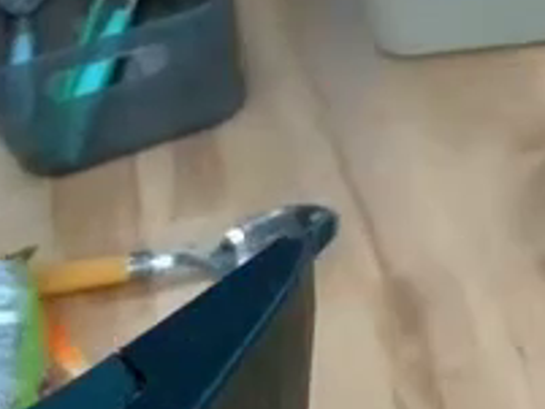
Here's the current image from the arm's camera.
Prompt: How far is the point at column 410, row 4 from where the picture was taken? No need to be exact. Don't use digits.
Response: forty-five centimetres

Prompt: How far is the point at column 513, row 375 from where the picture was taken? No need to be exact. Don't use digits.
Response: thirty-five centimetres

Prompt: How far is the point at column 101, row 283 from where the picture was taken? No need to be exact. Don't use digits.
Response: forty-two centimetres

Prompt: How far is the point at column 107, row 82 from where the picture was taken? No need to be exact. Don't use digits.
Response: forty-two centimetres

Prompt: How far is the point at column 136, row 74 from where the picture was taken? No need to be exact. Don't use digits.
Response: forty-three centimetres

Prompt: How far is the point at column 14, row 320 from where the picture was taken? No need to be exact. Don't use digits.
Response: thirty-seven centimetres

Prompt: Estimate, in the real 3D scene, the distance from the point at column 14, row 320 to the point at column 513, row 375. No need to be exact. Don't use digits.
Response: twenty centimetres

